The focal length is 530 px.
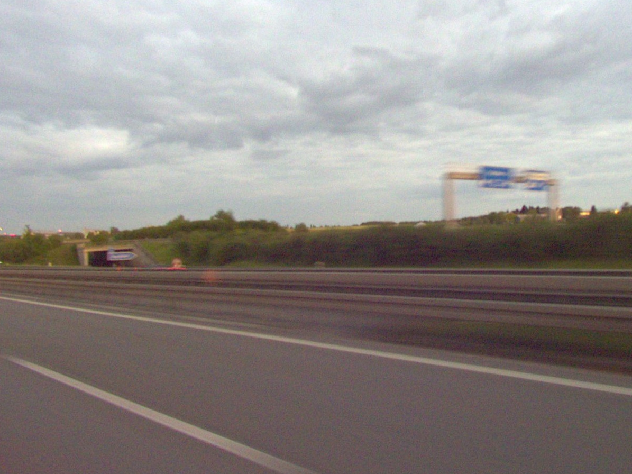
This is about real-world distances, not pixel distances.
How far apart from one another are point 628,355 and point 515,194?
173ft

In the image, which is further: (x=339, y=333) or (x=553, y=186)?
(x=553, y=186)

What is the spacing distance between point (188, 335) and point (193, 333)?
265 mm

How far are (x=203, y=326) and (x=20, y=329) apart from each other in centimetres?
445

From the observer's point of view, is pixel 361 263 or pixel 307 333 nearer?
pixel 307 333

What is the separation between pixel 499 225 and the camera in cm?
4621

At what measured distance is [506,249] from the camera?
1551 inches

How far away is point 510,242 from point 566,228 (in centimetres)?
415

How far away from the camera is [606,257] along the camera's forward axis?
114 feet

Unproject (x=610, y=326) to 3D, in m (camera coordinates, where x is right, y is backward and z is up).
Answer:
(3.97, -6.69, -1.17)

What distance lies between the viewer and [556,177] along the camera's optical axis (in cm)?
5906

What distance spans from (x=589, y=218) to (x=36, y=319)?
36238mm

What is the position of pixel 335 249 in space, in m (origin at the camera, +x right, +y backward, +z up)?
(2.21, -58.67, -1.34)

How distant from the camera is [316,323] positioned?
12.8 m

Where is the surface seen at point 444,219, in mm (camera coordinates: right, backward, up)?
(13511, -54271, 1762)

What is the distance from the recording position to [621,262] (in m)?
33.8

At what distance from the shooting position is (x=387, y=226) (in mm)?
51047

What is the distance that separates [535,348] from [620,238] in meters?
28.4

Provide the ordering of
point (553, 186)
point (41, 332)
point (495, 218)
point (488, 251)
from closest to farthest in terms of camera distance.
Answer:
point (41, 332), point (488, 251), point (495, 218), point (553, 186)

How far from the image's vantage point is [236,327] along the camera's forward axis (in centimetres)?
1285

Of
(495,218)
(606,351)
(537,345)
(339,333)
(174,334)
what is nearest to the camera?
(606,351)

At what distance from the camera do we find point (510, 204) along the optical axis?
188ft

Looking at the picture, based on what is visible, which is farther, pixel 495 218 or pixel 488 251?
pixel 495 218
